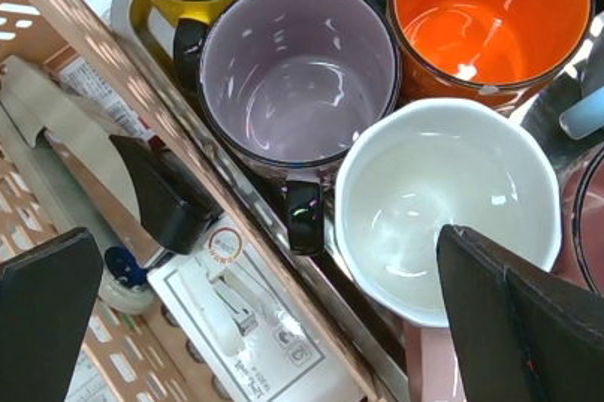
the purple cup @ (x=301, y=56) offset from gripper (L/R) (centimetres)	right: 1.2
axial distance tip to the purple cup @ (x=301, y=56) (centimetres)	17.6
